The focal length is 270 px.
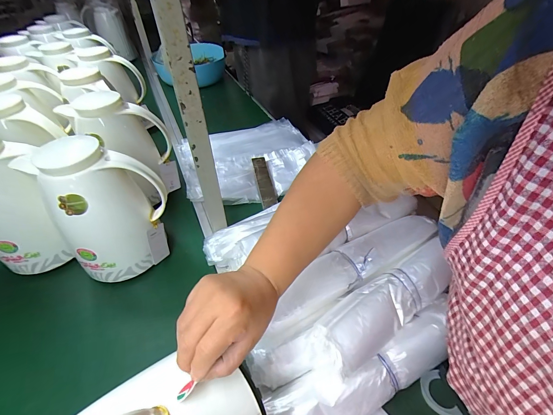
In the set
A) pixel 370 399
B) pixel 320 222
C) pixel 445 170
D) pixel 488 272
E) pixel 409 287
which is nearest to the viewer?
pixel 488 272

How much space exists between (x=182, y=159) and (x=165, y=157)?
7.26 inches

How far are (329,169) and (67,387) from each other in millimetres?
519

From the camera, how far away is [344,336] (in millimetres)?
360

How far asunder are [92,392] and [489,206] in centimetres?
58.0

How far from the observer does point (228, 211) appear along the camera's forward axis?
67.2 centimetres

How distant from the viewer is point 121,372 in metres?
0.452

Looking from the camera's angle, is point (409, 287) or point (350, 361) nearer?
point (350, 361)

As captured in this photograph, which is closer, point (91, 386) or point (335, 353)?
point (335, 353)

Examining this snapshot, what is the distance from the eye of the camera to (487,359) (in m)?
0.244

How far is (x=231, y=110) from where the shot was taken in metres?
1.221

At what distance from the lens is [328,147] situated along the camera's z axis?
342mm

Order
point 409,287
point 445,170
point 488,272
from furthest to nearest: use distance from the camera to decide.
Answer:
point 409,287, point 445,170, point 488,272

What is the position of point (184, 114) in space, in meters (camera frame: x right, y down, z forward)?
(-0.131, -0.134, 0.394)

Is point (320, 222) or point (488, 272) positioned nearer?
point (488, 272)

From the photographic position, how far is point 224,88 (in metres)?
1.280

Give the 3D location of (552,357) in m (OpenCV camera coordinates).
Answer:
(0.193, 0.105, 0.192)

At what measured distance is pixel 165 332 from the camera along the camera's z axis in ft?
1.658

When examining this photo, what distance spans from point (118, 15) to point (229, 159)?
1.261 metres

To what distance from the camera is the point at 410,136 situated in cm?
26.5

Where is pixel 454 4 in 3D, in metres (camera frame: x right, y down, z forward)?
(0.784, -0.891, 1.207)

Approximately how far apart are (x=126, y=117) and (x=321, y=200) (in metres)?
0.476

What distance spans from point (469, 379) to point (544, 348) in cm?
13.4
